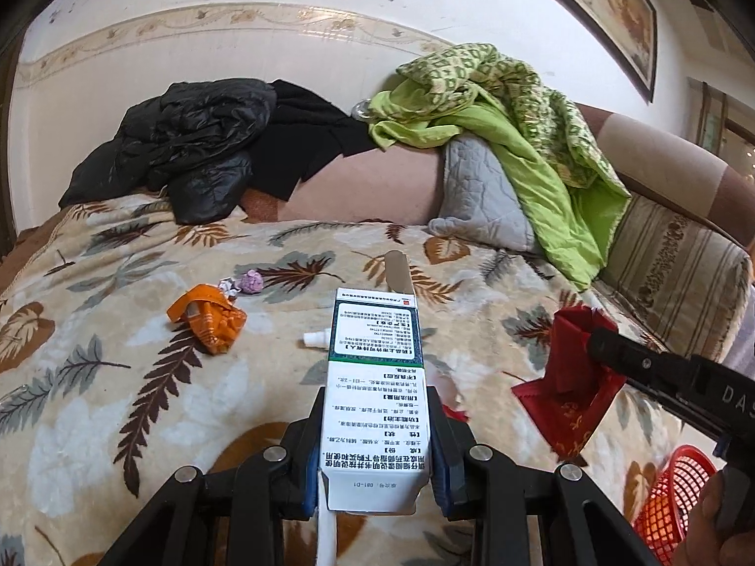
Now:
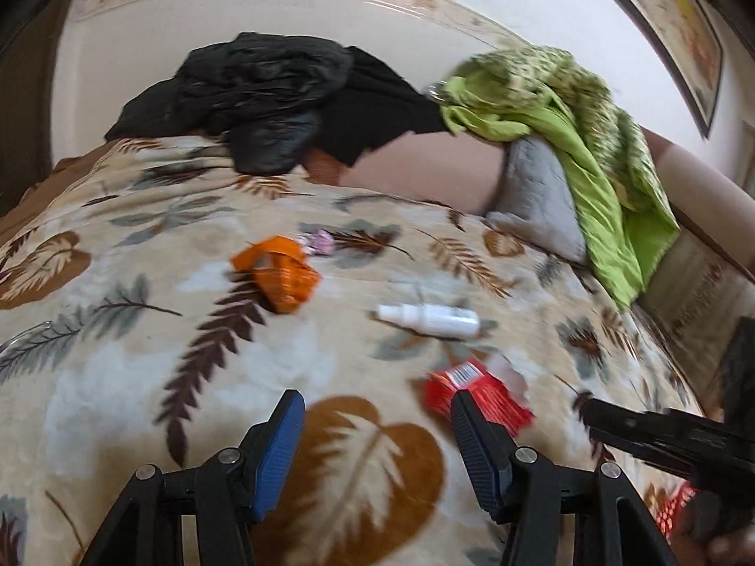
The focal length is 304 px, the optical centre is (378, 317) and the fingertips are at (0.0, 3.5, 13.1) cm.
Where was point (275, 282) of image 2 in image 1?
[203, 327]
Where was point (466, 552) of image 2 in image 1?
[403, 563]
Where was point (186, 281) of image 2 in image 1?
[133, 336]
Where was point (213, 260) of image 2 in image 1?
[155, 314]
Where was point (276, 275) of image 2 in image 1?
[203, 321]
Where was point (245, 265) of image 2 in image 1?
[179, 315]
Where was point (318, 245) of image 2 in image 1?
[247, 285]
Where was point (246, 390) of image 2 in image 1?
[186, 427]
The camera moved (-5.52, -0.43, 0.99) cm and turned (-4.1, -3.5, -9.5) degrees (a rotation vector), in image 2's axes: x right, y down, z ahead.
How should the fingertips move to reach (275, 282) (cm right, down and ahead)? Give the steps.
Same point in image 1: (203, 327)
Lens distortion: too large to triangulate
Depth ≈ 24.1 cm
Right of the camera ≈ -8.5 cm
Down from the camera ≈ -2.9 cm
Offset = (right, down, depth) - fingertips = (-8.5, -2.9, 24.1) - (0.0, 3.5, 13.1) = (-8.5, -6.4, 11.0) cm
Between the fingers? no
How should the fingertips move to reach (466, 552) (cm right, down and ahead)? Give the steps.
Same point in image 1: (403, 563)
Lens distortion: too large to triangulate
Depth ≈ 14.3 cm
Right of the camera ≈ 5.6 cm
Down from the camera ≈ 14.9 cm
Offset = (right, down, depth) - fingertips = (5.6, 14.9, 14.3) - (0.0, 3.5, 13.1) = (5.6, 11.4, 1.2) cm
Between the fingers? no
